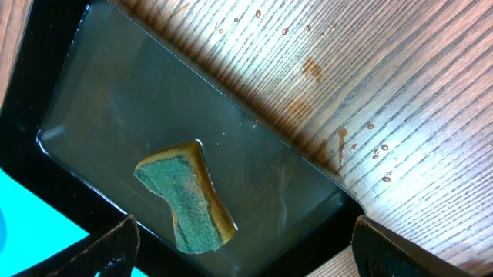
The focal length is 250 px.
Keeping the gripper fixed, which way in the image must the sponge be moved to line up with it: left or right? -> Right
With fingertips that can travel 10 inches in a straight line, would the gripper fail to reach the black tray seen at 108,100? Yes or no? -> No
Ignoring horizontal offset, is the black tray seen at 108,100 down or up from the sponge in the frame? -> Up
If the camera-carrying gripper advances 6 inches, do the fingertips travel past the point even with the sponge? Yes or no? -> Yes
